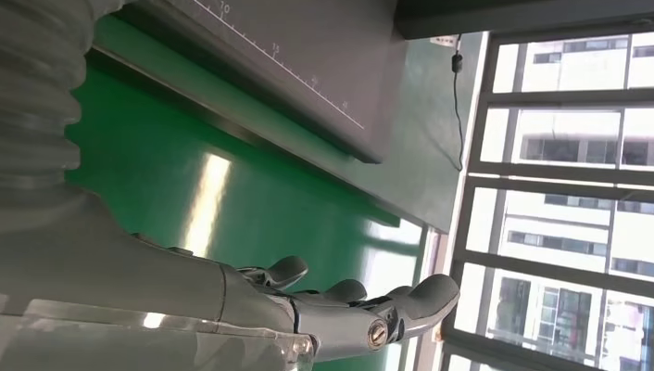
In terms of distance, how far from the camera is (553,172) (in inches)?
92.52

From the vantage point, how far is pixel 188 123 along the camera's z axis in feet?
0.982

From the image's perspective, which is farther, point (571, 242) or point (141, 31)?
point (571, 242)

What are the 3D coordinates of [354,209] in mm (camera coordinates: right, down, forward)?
(35, 29, 491)

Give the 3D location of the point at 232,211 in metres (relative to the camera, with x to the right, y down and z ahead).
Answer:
(-0.079, 0.023, 0.345)

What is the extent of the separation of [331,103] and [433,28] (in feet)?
0.481

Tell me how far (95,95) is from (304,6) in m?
0.149

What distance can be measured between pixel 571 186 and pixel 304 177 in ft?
7.822

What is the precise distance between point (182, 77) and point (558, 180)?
2.553m

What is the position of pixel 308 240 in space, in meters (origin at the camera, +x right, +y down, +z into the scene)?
(-0.019, 0.060, 0.433)

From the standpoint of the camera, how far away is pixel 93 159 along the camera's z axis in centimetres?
25.4

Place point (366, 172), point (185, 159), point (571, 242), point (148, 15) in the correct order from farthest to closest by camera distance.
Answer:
point (571, 242) → point (366, 172) → point (185, 159) → point (148, 15)

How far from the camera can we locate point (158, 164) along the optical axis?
287 millimetres

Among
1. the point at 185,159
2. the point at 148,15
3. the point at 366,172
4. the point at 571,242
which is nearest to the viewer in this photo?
the point at 148,15

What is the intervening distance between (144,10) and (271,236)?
0.748 ft

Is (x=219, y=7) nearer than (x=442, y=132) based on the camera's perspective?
Yes

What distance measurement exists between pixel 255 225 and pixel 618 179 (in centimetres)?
250.0

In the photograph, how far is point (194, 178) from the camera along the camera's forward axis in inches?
12.26

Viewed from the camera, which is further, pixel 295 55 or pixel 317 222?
pixel 317 222

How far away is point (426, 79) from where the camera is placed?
0.502 m

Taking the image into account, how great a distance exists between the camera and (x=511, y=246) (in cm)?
236.5

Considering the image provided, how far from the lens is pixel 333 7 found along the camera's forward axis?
12.40 inches

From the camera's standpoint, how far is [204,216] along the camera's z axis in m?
0.323
